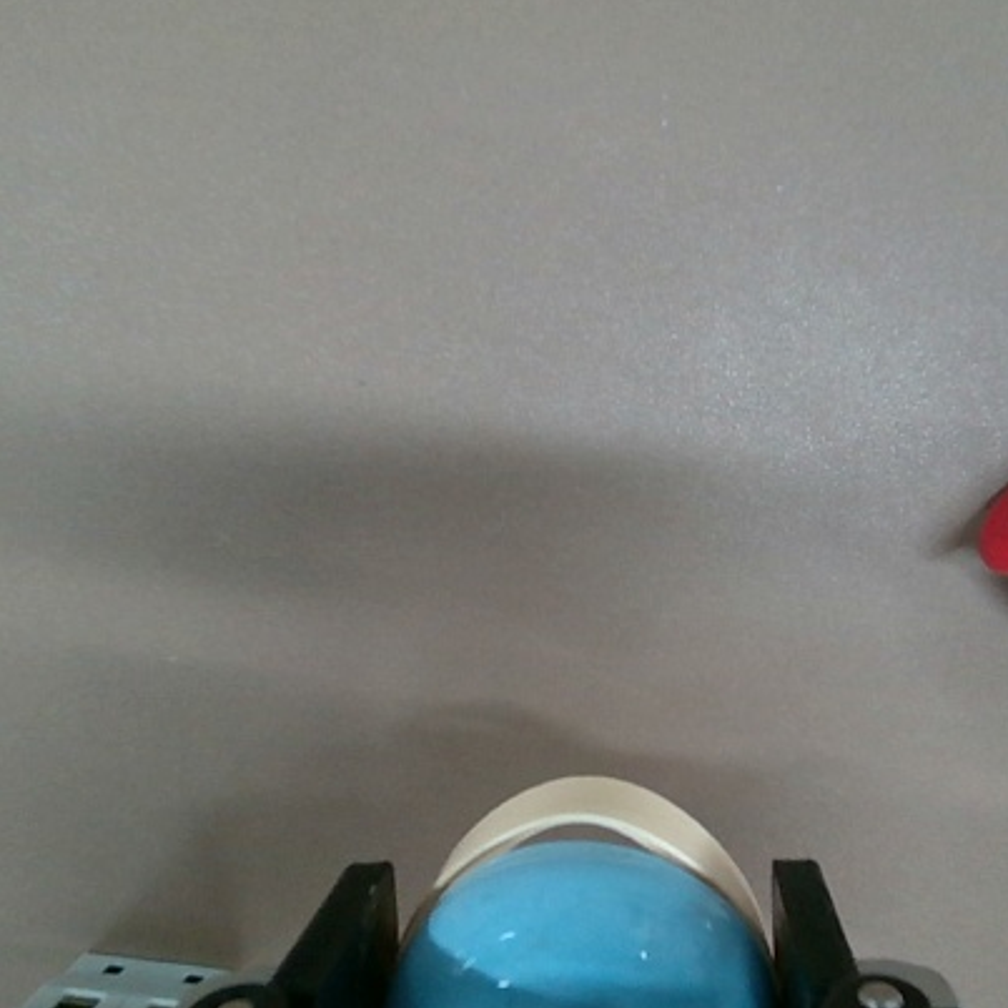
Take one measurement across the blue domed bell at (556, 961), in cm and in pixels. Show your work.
Real size ~ 5.2 cm
Edges: (399, 961), (771, 961)
Size in the image = 771 - 399 = 372 px
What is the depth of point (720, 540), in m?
0.21
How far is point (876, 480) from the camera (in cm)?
20.7
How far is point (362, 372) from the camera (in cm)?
20.1
